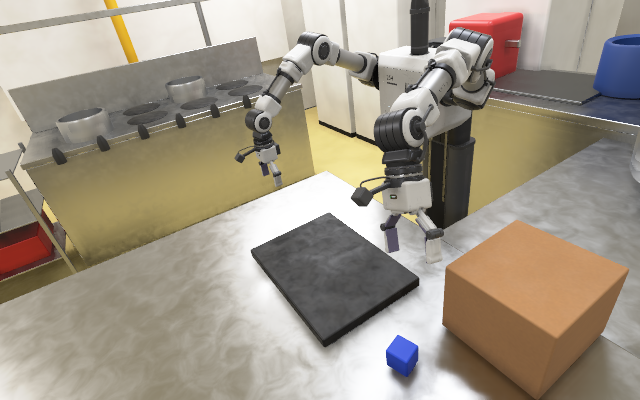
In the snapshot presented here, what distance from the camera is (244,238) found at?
3.971ft

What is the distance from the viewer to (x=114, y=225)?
8.644ft

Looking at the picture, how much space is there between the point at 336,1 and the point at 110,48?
233.1 cm

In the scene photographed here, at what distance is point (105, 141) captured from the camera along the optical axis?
2359 millimetres

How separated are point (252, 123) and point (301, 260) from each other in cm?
44.8

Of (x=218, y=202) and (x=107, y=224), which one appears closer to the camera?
(x=107, y=224)

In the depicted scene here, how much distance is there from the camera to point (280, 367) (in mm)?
782

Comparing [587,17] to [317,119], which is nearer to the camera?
[587,17]

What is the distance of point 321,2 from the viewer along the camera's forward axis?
11.709 ft

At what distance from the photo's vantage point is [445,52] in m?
0.667

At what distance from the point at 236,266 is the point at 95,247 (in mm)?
2079

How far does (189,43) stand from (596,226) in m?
4.145

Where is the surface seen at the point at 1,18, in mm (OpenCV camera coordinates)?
(-2810, -1601, 3145)

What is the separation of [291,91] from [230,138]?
2.106 ft

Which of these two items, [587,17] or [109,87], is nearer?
[587,17]

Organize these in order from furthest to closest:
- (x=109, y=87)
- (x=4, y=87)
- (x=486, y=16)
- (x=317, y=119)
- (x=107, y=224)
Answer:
(x=317, y=119), (x=4, y=87), (x=109, y=87), (x=107, y=224), (x=486, y=16)

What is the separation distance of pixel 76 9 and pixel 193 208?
2.320m

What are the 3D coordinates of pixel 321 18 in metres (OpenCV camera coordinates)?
(0.015, -1.870, 3.672)

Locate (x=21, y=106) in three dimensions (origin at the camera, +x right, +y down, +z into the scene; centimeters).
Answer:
(-225.4, -70.6, 269.1)

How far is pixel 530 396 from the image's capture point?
2.168ft

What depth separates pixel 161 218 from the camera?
280.0 cm

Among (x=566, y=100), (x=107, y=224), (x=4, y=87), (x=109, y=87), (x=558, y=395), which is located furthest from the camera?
(x=4, y=87)

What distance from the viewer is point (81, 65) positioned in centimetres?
356.5
